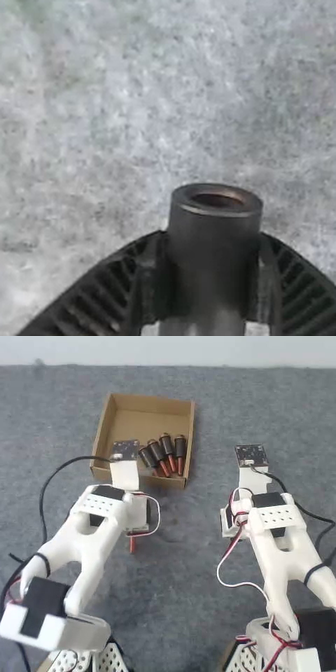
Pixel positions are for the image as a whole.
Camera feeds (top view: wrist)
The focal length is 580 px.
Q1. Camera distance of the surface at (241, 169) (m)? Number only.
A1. 0.144

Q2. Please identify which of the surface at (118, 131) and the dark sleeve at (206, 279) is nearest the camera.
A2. dark sleeve at (206, 279)

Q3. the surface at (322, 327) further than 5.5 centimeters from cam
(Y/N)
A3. Y

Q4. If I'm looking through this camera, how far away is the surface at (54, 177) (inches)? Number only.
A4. 6.0

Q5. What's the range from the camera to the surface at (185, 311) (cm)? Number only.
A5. 12.1

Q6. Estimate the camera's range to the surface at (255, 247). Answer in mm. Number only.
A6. 121

